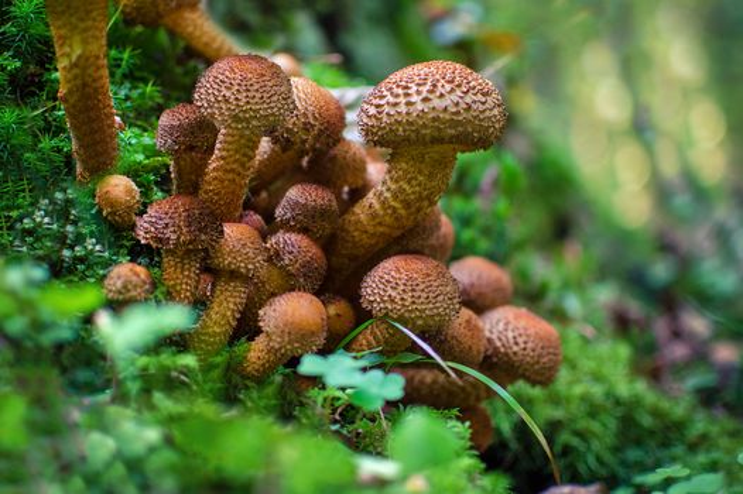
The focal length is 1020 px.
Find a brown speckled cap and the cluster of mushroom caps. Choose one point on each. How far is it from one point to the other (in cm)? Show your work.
Brown speckled cap: at (432, 109), depth ~ 34.0 cm
Cluster of mushroom caps: at (336, 225), depth ~ 38.6 cm
Difference across the image ~ 5.0 cm
Depth difference = 38.6 - 34.0 = 4.6 cm
Total distance = sqrt(difference across the image**2 + depth difference**2) = sqrt(5.0**2 + 4.6**2) = 6.8 cm
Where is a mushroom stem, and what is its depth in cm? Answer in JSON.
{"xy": [390, 206], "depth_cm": 37.8}
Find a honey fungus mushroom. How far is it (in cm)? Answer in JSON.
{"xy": [415, 148], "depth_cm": 36.2}
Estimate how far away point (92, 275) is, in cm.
33.6
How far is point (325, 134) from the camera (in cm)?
38.5
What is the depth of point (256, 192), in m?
0.402
